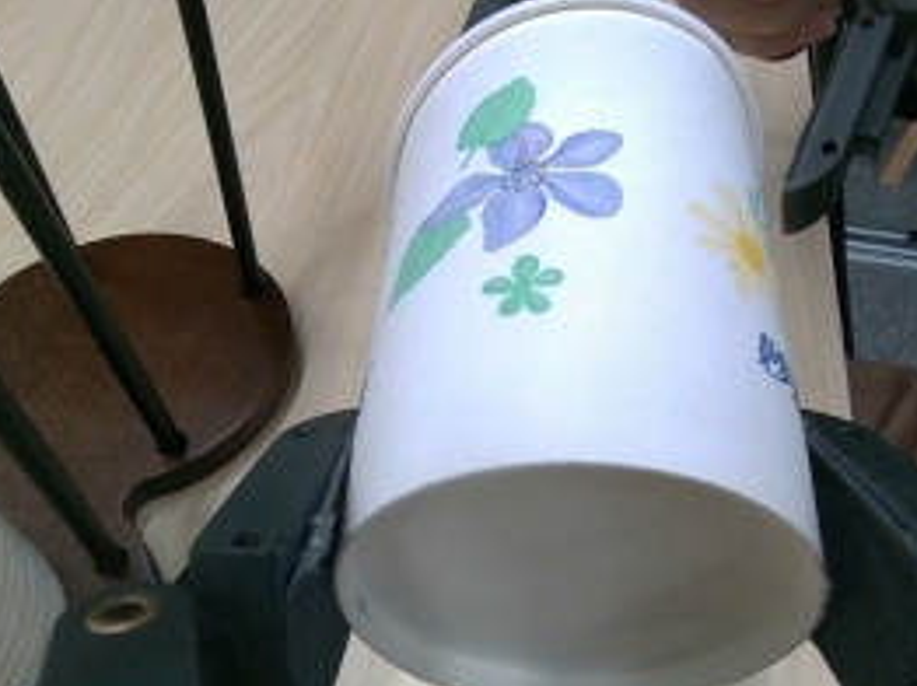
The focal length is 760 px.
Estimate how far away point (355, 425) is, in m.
0.090
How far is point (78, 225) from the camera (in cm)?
28.8
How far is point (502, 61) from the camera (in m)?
0.094
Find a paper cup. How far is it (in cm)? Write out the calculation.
Position in the image: (582, 558)
Opposite edges: (367, 384), (779, 323)
Span in the image = √((779 − 367)² + (384 − 323)²) = 416 px
Physical span ≈ 4.3 cm
Depth = focal length × physical span ÷ span in the image = 760 × 4.3 ÷ 416 = 7.9 cm
